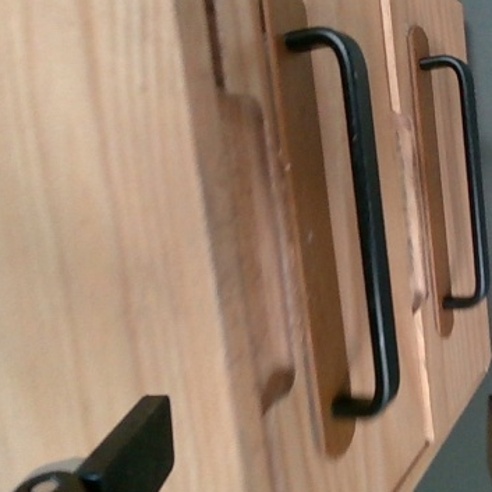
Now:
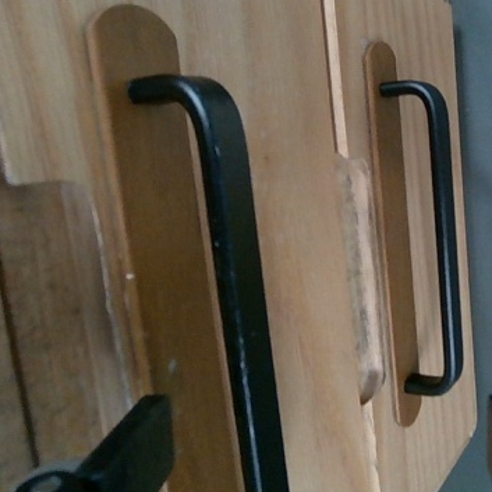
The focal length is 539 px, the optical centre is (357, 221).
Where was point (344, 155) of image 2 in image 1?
[397, 111]
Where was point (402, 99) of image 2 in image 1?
[433, 73]
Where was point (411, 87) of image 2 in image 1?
[444, 60]
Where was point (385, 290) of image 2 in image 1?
[426, 222]
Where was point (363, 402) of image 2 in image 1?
[413, 311]
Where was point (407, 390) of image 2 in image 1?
[445, 306]
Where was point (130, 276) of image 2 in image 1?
[287, 167]
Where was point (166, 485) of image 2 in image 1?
[310, 316]
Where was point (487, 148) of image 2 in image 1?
out of view
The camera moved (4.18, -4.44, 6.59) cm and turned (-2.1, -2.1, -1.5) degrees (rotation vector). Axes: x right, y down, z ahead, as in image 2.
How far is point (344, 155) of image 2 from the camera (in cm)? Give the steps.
Same point in image 1: (397, 111)
Lens distortion: small
Without the rotation = (397, 111) rotated by (2.1, 2.1, 1.5) degrees = (421, 91)
Parallax in x = 421 - 344 = 77 px
Pixels from centre = 421 - 357 = 64 px
Depth = (focal length × move right - pixels from centre × move ahead) / parallax = (539 × 4.18 - 64 × 6.59) / 77 = (2253.02 - 421.76) / 77 = 1831.26 / 77 = 23.8 cm
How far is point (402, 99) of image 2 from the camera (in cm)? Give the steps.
Same point in image 1: (433, 73)
Lens distortion: small
Without the rotation = (433, 73) rotated by (2.1, 2.1, 1.5) degrees = (458, 53)
Parallax in x = 458 - 402 = 56 px
Pixels from centre = 458 - 357 = 101 px
Depth = (focal length × move right - pixels from centre × move ahead) / parallax = (539 × 4.18 - 101 × 6.59) / 56 = (2253.02 - 665.59) / 56 = 1587.43 / 56 = 28.3 cm
